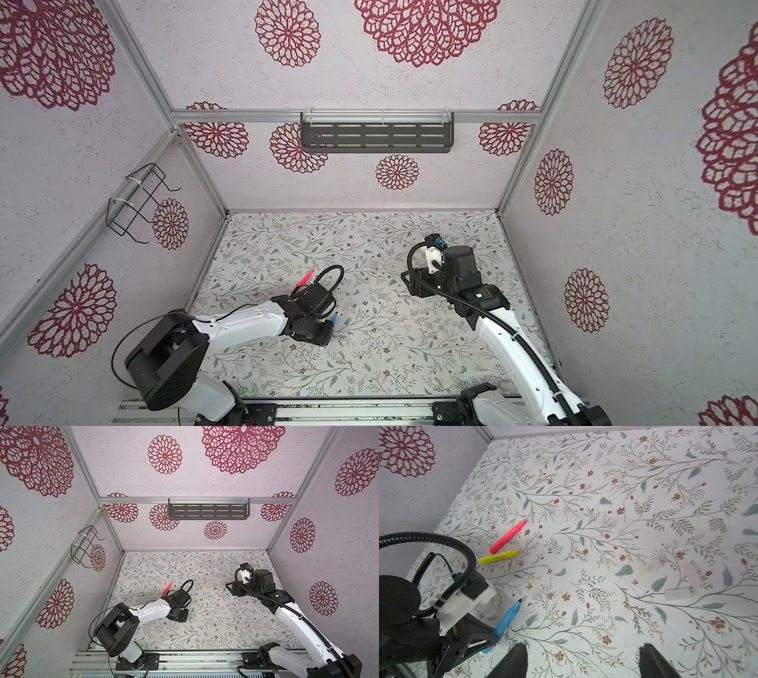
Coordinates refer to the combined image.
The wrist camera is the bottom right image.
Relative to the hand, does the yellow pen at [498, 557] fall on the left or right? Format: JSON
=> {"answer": "left"}
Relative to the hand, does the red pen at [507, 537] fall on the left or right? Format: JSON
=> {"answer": "left"}
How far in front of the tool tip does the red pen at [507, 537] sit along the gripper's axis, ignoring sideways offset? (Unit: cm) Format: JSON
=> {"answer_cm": 35.8}
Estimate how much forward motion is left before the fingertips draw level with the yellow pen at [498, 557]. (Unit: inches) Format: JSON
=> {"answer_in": 12.7}
